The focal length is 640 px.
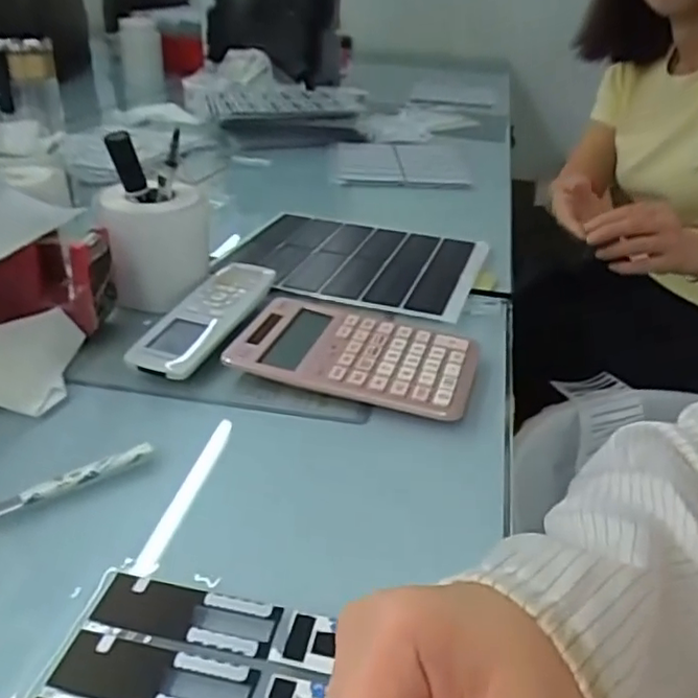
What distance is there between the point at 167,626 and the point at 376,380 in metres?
0.212

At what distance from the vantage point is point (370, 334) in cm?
50.2

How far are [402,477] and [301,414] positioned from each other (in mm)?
82

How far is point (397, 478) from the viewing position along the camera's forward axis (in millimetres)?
424

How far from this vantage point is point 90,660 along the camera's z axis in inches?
11.11

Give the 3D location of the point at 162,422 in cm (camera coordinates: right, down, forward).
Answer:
(-12.9, 5.1, 44.7)

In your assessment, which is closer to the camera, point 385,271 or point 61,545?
point 61,545

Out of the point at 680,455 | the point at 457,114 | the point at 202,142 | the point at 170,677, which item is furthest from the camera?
the point at 457,114

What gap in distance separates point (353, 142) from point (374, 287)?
21.45 inches

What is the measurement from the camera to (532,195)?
235.0 cm

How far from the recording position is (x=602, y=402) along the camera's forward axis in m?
0.832

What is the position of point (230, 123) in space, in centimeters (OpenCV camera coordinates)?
(-19.1, -36.3, 104.6)

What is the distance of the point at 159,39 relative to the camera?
1607 mm

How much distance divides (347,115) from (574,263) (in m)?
0.462

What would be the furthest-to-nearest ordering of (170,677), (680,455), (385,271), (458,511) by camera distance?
(385,271) → (458,511) → (680,455) → (170,677)

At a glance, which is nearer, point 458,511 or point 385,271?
point 458,511

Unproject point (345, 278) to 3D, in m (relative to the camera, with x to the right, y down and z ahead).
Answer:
(-0.003, -0.065, 0.598)

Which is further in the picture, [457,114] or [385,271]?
[457,114]

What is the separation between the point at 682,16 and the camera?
78.2 centimetres

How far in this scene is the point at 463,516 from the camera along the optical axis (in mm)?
420

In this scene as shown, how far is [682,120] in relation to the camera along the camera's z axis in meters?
0.856

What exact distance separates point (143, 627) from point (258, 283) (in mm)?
317

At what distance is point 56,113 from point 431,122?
0.685 meters
